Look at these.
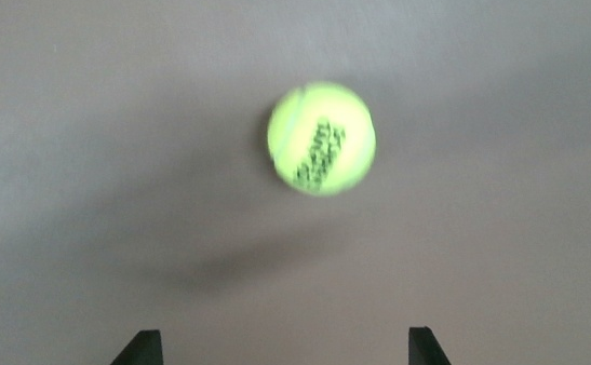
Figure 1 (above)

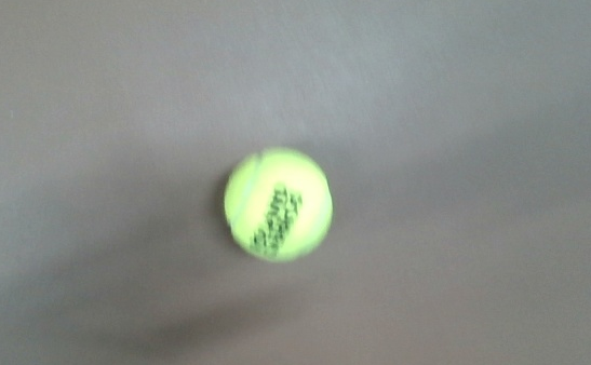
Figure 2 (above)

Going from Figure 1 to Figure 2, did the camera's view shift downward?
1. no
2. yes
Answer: 1
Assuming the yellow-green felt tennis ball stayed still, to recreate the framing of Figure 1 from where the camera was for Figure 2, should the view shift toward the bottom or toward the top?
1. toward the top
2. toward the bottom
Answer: 2
